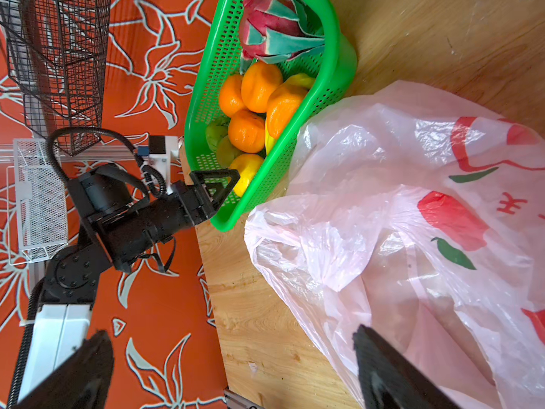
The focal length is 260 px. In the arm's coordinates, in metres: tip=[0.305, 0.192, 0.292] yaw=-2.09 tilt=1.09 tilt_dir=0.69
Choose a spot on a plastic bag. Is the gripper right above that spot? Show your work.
Plastic bag: pixel (436, 232)
Going straight down, the gripper lands at: (454, 248)
Gap right in the picture ≈ -0.013 m
Gap up in the picture ≈ 0.006 m
Picture right, in the arm's axes = (cos(yaw), sin(yaw)) = (cos(-2.09), sin(-2.09)) = (-0.496, -0.868)
Picture up, in the arm's axes = (-sin(yaw), cos(yaw)) = (0.868, -0.496)
Move = gap right × picture right + gap up × picture up = -0.013 × (-0.496, -0.868) + 0.006 × (0.868, -0.496) = (0.012, 0.008) m
Goal = tip + move = (0.305, 0.192) + (0.012, 0.008) = (0.317, 0.200) m
Length of the move = √(0.012² + 0.008²) = 0.014 m
Lined up (within 0.02 m)? 0.014 < 0.02, so yes
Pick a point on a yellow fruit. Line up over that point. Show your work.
Yellow fruit: pixel (247, 163)
Going straight down, the gripper lands at: (454, 248)
Gap right in the picture ≈ -0.315 m
Gap up in the picture ≈ 0.043 m
Picture right, in the arm's axes = (cos(yaw), sin(yaw)) = (cos(-2.09), sin(-2.09)) = (-0.496, -0.868)
Picture up, in the arm's axes = (-sin(yaw), cos(yaw)) = (0.868, -0.496)
Move = gap right × picture right + gap up × picture up = -0.315 × (-0.496, -0.868) + 0.043 × (0.868, -0.496) = (0.194, 0.252) m
Goal = tip + move = (0.305, 0.192) + (0.194, 0.252) = (0.499, 0.444) m
Length of the move = √(0.194² + 0.252²) = 0.318 m
Lined up before moving (within 0.02 m)? 0.318 ≥ 0.02, so no
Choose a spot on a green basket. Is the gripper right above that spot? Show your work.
Green basket: pixel (332, 65)
Going straight down, the gripper lands at: (454, 248)
Gap right in the picture ≈ -0.114 m
Gap up in the picture ≈ 0.143 m
Picture right, in the arm's axes = (cos(yaw), sin(yaw)) = (cos(-2.09), sin(-2.09)) = (-0.496, -0.868)
Picture up, in the arm's axes = (-sin(yaw), cos(yaw)) = (0.868, -0.496)
Move = gap right × picture right + gap up × picture up = -0.114 × (-0.496, -0.868) + 0.143 × (0.868, -0.496) = (0.181, 0.028) m
Goal = tip + move = (0.305, 0.192) + (0.181, 0.028) = (0.486, 0.220) m
Length of the move = √(0.181² + 0.028²) = 0.183 m
Lined up (within 0.02 m)? 0.183 ≥ 0.02, so no
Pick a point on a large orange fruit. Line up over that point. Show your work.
Large orange fruit: pixel (247, 125)
Going straight down, the gripper lands at: (454, 248)
Gap right in the picture ≈ -0.306 m
Gap up in the picture ≈ 0.105 m
Picture right, in the arm's axes = (cos(yaw), sin(yaw)) = (cos(-2.09), sin(-2.09)) = (-0.496, -0.868)
Picture up, in the arm's axes = (-sin(yaw), cos(yaw)) = (0.868, -0.496)
Move = gap right × picture right + gap up × picture up = -0.306 × (-0.496, -0.868) + 0.105 × (0.868, -0.496) = (0.243, 0.214) m
Goal = tip + move = (0.305, 0.192) + (0.243, 0.214) = (0.548, 0.406) m
Length of the move = √(0.243² + 0.214²) = 0.324 m
Lined up before moving (within 0.02 m)? 0.324 ≥ 0.02, so no
